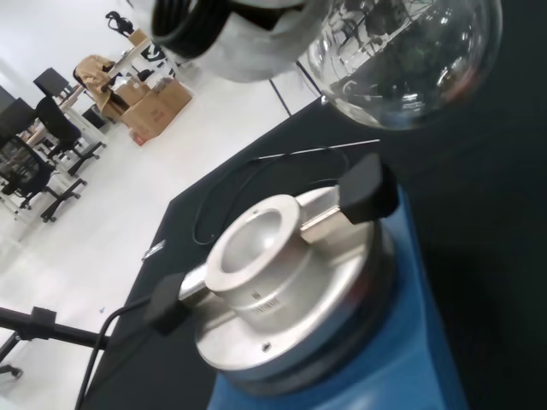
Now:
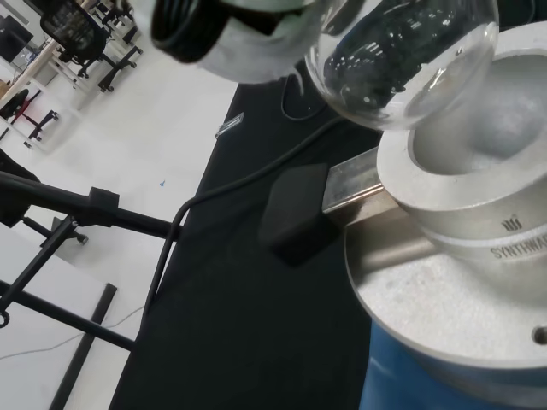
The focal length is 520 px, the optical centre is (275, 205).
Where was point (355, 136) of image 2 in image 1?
hidden
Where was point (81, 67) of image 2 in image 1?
[24, 199]
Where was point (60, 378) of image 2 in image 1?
out of view
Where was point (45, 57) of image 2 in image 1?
out of view
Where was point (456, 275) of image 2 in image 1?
[241, 326]
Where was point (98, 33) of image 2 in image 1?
[43, 167]
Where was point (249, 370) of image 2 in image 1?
out of view
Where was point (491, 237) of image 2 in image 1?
[250, 303]
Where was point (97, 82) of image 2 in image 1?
[40, 213]
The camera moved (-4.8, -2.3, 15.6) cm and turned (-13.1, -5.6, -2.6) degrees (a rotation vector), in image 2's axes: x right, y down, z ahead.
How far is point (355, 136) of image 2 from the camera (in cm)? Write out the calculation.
Match in image 1: hidden, so can't triangulate
Depth by eye ≈ 43.4 cm
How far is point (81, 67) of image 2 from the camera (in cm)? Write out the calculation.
Match in image 1: (24, 199)
Lens distortion: small
Corrected for the turn = (24, 199) rotated by (13.1, 5.6, 2.6) degrees = (81, 70)
Disparity in y = 70 − 67 = 3 px, too small to triangulate
Depth by eye ≈ 576.4 cm
